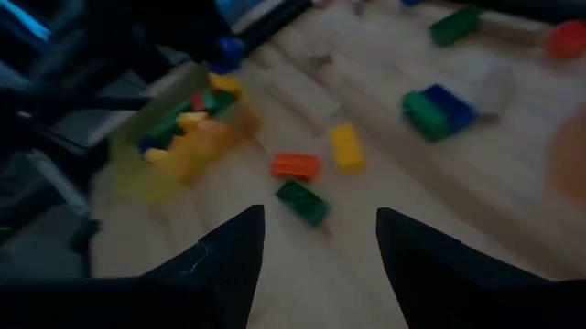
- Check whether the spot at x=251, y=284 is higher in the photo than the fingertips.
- No.
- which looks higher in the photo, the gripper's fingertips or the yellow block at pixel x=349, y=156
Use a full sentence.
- The yellow block at pixel x=349, y=156 is higher in the photo.
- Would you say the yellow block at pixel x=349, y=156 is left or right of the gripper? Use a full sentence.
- Horizontally, the yellow block at pixel x=349, y=156 is offset from the gripper to the right.
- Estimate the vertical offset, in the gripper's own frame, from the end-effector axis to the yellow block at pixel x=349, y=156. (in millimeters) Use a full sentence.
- The up/down offset of the yellow block at pixel x=349, y=156 from the tool axis, in the end effector's frame, is 61 mm down.
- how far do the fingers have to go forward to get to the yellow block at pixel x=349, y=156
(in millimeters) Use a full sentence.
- Along where the gripper points, the separation between its tips and the yellow block at pixel x=349, y=156 is 248 mm.
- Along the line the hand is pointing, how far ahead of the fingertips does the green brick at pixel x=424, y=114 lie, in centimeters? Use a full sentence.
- The forward offset of the green brick at pixel x=424, y=114 from the gripper's fingertips along the approach axis is 24.3 cm.
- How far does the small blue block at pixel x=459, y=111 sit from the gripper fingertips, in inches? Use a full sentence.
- Measured at the fingertips, my distance to the small blue block at pixel x=459, y=111 is 11.5 in.
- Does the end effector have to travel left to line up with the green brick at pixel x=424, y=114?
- No
